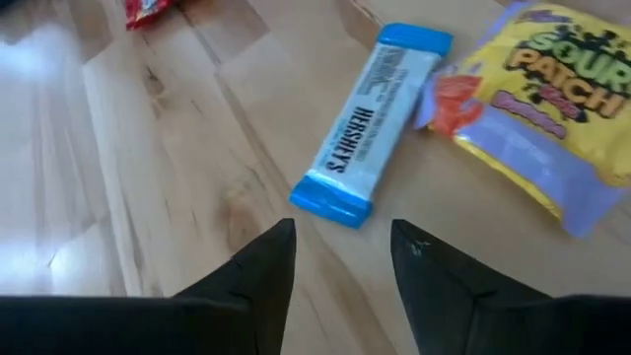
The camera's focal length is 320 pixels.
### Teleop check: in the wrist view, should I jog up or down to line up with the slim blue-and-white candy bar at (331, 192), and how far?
up by 0.7 cm

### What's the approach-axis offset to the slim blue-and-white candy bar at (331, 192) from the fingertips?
2.1 cm

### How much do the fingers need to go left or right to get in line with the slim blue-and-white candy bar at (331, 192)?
left by 0.5 cm

